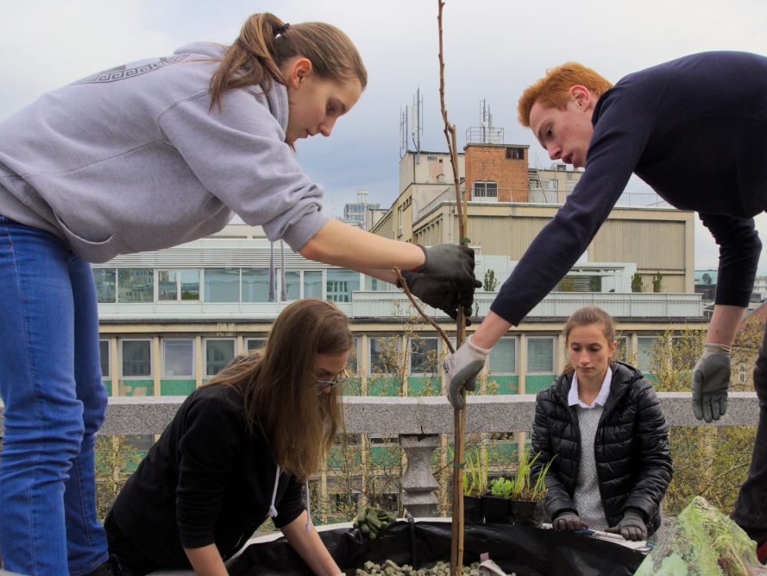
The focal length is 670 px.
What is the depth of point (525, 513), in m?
2.461
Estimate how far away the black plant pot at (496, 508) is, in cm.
244.5
